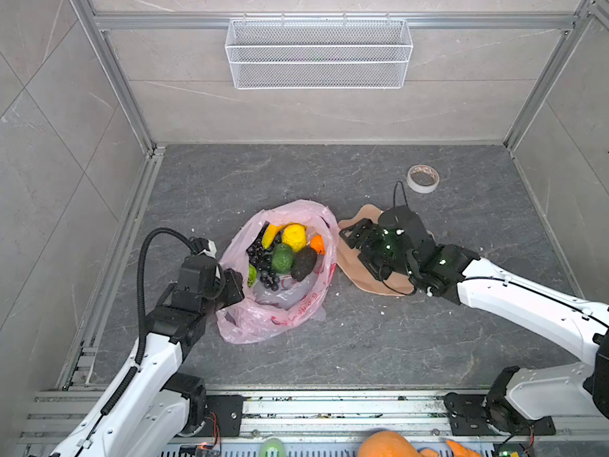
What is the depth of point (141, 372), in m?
0.510
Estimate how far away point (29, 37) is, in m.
0.752
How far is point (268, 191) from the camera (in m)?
1.110
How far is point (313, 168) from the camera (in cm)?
117.1
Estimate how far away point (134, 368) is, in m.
0.513
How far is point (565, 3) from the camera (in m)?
0.916
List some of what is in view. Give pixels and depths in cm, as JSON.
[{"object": "green tape roll", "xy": [272, 454], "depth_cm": 71.7}, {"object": "green bumpy fruit", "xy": [283, 257], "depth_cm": 91.3}, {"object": "orange plush toy", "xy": [379, 450], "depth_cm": 65.1}, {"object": "white tape roll", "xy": [415, 186], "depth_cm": 110.9}, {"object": "white wire mesh basket", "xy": [369, 60], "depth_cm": 89.3}, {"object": "dark avocado", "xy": [304, 260], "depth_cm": 92.2}]
